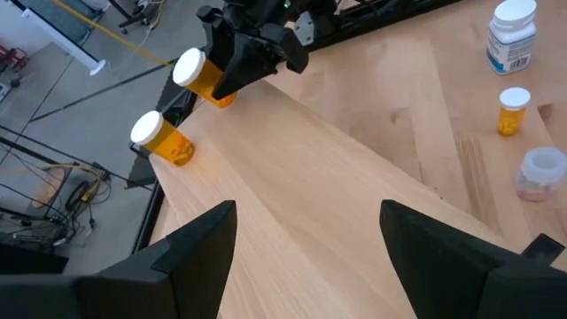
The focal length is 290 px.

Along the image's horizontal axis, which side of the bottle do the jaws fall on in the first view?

Left.

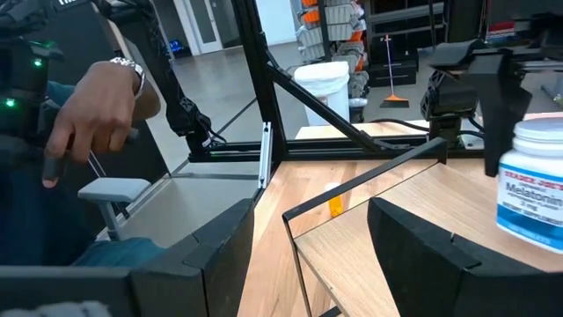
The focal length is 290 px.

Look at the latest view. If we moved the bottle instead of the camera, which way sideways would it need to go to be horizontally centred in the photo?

Left.

